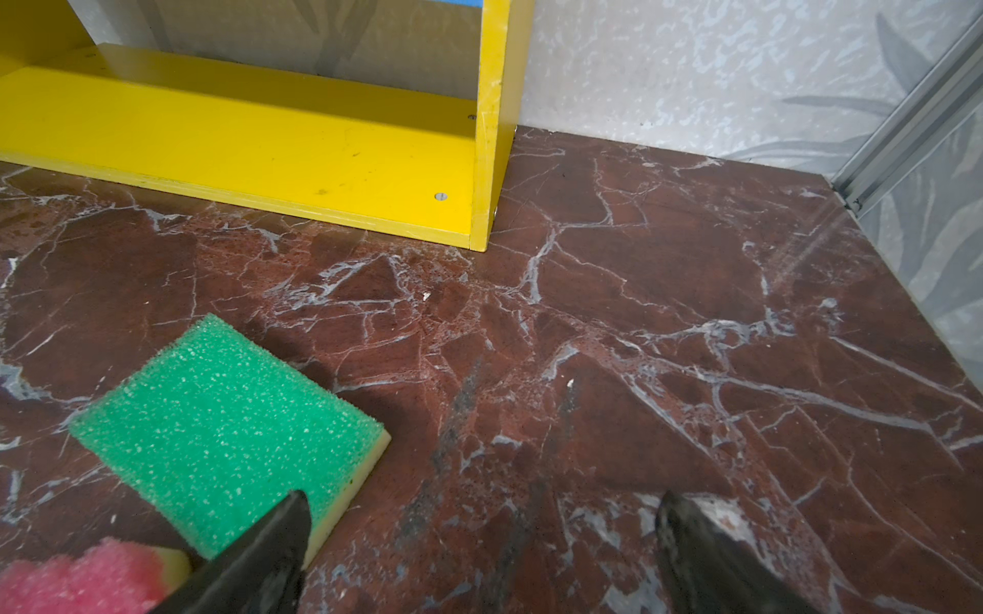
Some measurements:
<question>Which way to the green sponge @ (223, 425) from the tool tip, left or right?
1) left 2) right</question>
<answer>1)</answer>
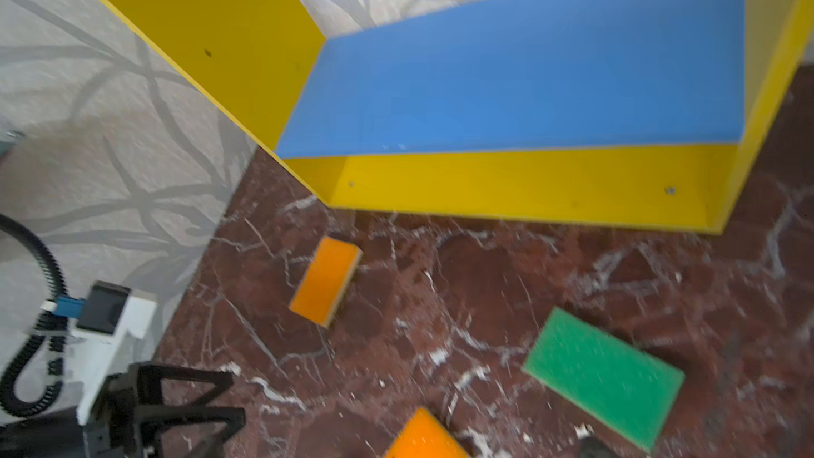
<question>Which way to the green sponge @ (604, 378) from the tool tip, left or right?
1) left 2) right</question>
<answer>2)</answer>
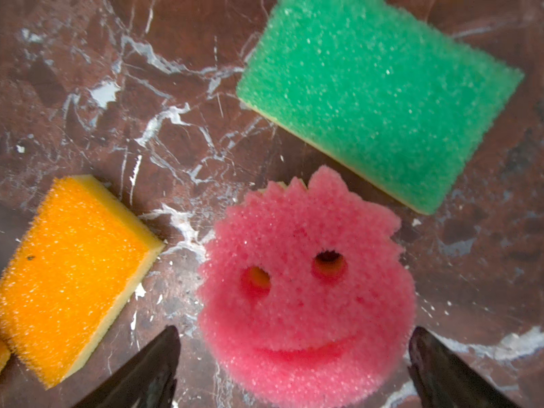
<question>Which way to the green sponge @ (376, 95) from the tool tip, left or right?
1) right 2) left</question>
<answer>1)</answer>
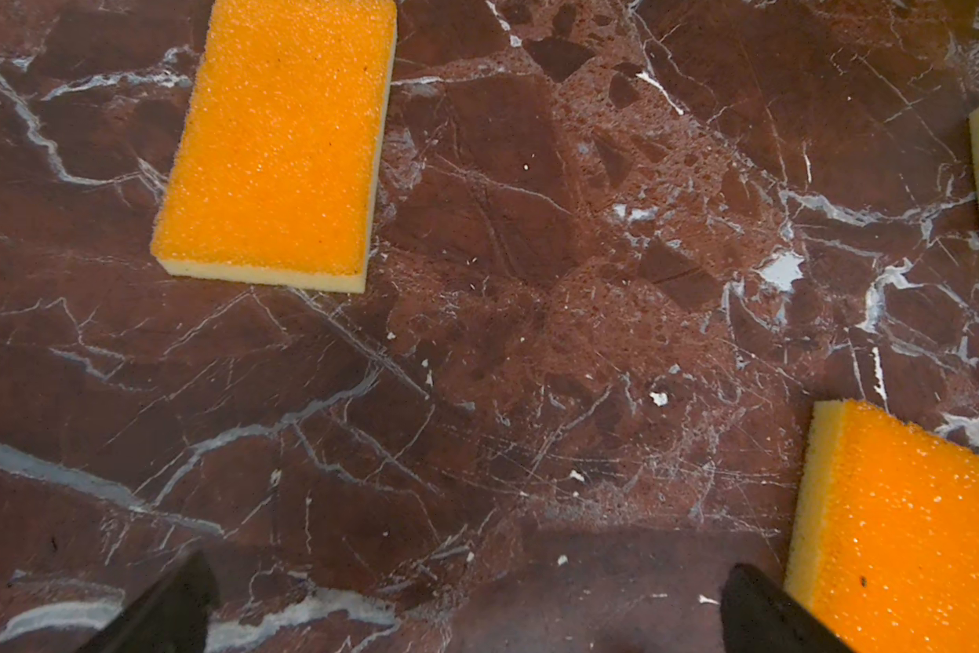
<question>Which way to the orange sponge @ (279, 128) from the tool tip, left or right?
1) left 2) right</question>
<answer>1)</answer>
